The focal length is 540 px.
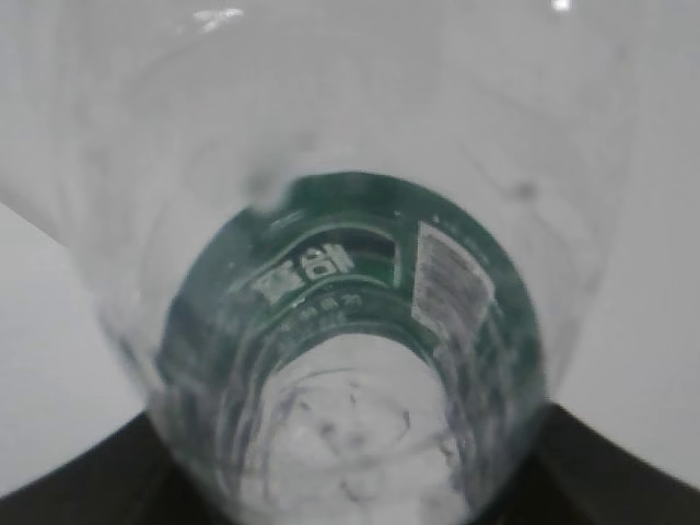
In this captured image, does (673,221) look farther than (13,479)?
Yes

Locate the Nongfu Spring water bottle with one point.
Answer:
[351, 329]

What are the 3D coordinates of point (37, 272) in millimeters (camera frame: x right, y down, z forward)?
(-225, 22, 387)

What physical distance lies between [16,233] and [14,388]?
0.171 meters

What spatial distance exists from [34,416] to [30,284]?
0.127m

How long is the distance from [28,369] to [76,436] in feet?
0.184

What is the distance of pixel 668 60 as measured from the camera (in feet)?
1.109

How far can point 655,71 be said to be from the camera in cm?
34.0

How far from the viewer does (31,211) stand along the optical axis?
1.361 feet

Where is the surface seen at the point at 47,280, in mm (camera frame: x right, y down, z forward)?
(-218, 27, 386)

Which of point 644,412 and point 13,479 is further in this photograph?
point 644,412

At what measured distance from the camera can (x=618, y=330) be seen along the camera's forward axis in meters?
0.366

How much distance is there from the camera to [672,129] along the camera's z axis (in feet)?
1.122

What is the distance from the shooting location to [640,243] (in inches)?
13.99

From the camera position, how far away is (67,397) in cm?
30.1

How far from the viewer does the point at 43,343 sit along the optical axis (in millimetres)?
329

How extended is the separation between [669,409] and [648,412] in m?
0.014
